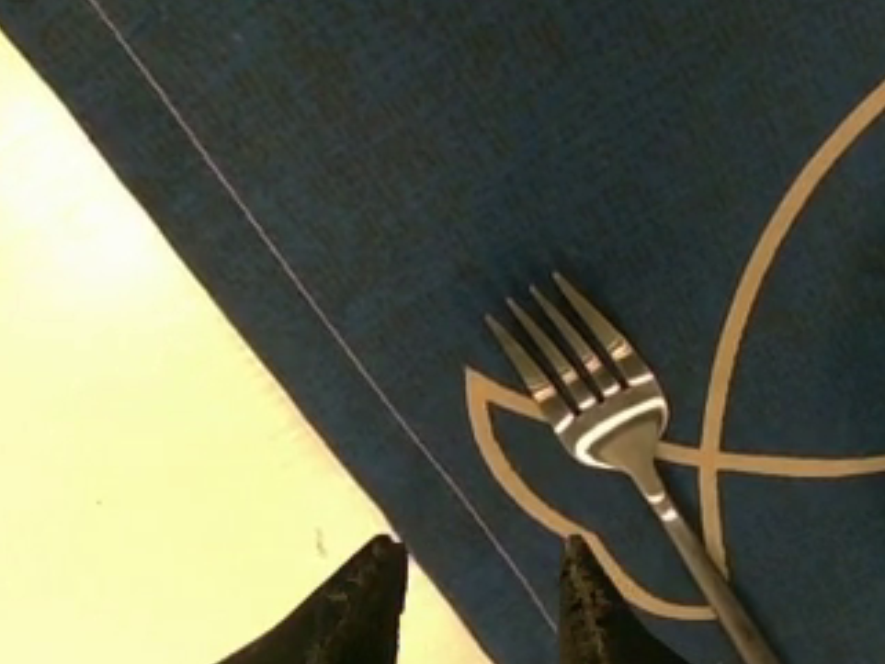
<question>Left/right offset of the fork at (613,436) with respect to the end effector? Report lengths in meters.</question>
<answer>To be in line with the fork at (613,436), the fingertips should slide 0.029 m right.</answer>
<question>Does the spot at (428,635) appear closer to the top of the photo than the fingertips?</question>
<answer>No.</answer>
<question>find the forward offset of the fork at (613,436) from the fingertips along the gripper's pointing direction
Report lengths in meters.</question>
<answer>Along the gripper's pointing direction, the fork at (613,436) lies ahead of the fingertips by 0.081 m.</answer>
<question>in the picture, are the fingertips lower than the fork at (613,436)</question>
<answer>Yes.</answer>
